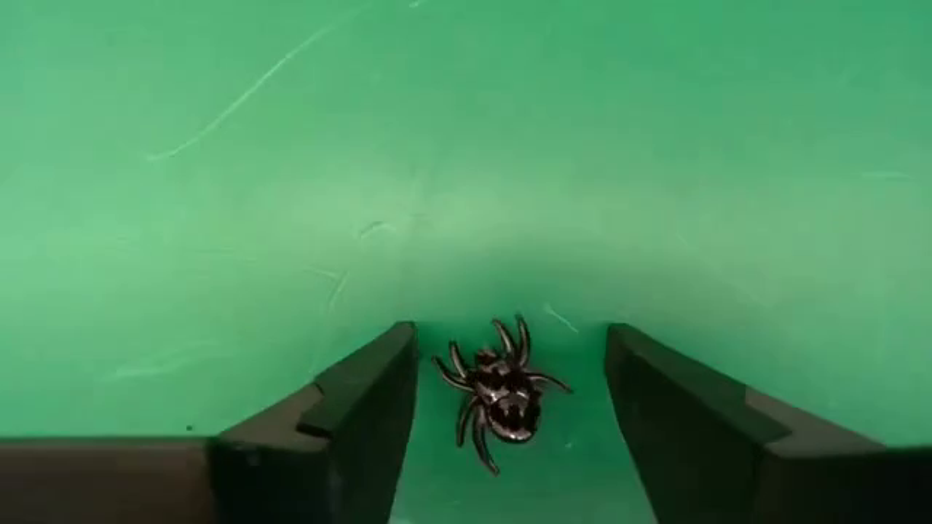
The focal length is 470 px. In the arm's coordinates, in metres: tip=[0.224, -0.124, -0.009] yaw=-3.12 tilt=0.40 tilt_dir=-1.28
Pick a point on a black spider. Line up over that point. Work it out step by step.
Black spider: pixel (498, 396)
Where the gripper would land: (517, 343)
Gap right in the image ≈ -0.004 m
Gap up in the image ≈ -0.012 m
Image right, in the arm's axes = (cos(yaw), sin(yaw)) = (cos(-3.12), sin(-3.12)) = (-1.000, -0.022)
Image up, in the arm's axes = (-sin(yaw), cos(yaw)) = (0.022, -1.000)
Move = gap right * image right + gap up * image up = -0.004 * (-1.000, -0.022) + (-0.012) * (0.022, -1.000) = (0.004, 0.012) m
New position = tip + move = (0.224, -0.124) + (0.004, 0.012) = (0.228, -0.112) m
Distance to move = sqrt(0.004^2 + 0.012^2) = 0.013 m
Already lined up (within 0.02 m)? 0.013 < 0.02, so yes
